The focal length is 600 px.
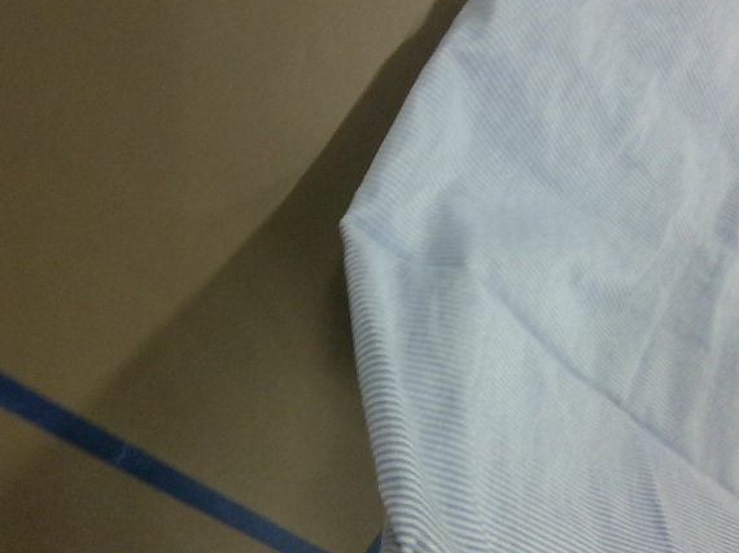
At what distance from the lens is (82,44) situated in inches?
7.75

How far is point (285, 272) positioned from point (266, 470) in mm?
80

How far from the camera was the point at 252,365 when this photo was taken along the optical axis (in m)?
0.236

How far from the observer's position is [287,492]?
9.74 inches

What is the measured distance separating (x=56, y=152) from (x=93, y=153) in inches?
0.45

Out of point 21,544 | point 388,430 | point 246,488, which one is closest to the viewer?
point 388,430

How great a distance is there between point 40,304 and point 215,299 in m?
0.059

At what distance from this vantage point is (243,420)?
0.774 ft

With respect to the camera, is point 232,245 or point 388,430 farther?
point 232,245

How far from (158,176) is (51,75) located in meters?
0.046

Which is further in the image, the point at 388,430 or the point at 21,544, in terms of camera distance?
the point at 21,544

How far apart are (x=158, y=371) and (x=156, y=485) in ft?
0.144

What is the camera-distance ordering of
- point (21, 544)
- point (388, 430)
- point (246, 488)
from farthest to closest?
point (246, 488) → point (21, 544) → point (388, 430)

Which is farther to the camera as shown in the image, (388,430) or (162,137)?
(162,137)

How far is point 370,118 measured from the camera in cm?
24.4

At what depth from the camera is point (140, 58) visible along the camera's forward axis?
20.6cm

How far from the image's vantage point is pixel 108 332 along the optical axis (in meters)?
0.212

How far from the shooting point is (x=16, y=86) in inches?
7.49

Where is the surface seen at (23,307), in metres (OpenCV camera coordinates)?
(-0.115, 0.010, 0.200)

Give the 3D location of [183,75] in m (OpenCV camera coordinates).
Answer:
(-0.066, -0.071, 0.214)

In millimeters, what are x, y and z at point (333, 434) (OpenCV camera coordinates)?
(-15, 66, 253)

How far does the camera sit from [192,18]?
21.2 cm

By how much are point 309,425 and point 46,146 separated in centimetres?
14.2
